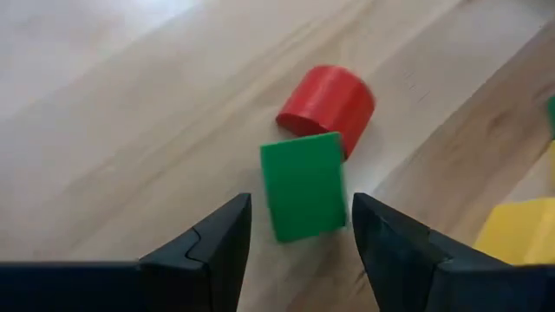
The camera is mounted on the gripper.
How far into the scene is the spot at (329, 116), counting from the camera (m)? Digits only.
0.119
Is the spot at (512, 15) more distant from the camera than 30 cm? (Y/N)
N
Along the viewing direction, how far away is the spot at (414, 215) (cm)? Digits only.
12.8
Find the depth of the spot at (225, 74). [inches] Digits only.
5.6
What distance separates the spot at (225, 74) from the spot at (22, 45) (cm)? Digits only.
10.1
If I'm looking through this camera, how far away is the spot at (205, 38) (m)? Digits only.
0.147
